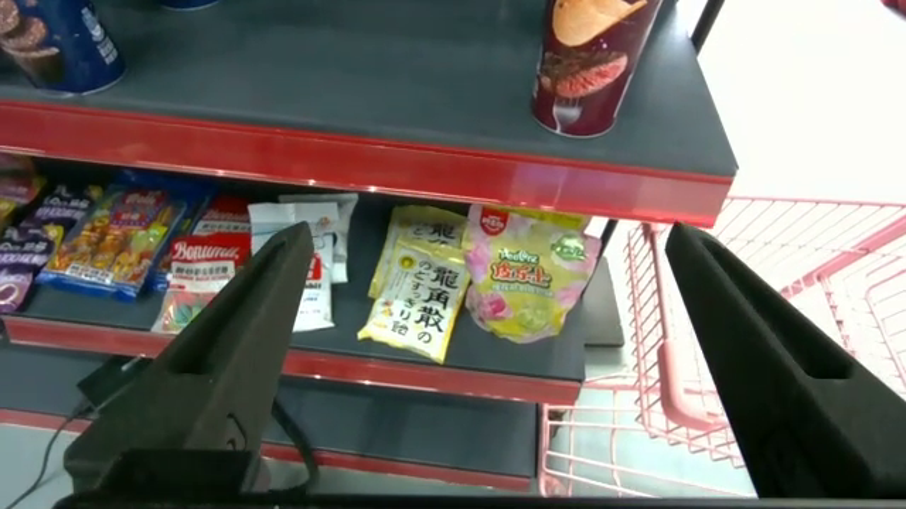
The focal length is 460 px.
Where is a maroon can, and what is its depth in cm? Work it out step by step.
Position in the image: (596, 28)
Edge pixels: (541, 56), (631, 71)
Span in pixels = √((631 − 541)² + (71 − 56)²) = 91 px
Physical span ≈ 5.9 cm
Depth = focal length × physical span / span in pixels = 460 × 5.9 / 91 = 29.8 cm
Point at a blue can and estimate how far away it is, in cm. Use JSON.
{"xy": [54, 40], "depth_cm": 31.4}
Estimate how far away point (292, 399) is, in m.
1.01
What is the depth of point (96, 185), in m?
0.81
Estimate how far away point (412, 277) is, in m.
0.72
